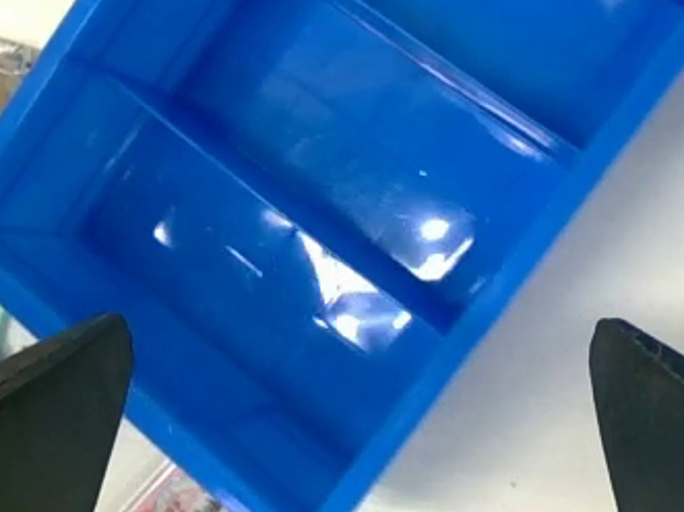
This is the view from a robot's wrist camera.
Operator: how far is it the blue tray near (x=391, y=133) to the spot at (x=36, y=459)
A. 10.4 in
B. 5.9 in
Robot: A.
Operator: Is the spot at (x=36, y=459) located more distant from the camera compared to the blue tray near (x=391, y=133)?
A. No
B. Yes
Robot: A.
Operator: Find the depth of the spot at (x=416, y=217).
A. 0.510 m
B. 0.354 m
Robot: B.
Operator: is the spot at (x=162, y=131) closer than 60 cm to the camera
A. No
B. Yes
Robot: B.
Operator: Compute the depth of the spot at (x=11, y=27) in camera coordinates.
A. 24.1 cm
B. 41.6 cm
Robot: B.
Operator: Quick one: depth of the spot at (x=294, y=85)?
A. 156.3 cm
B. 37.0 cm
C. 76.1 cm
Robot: B.
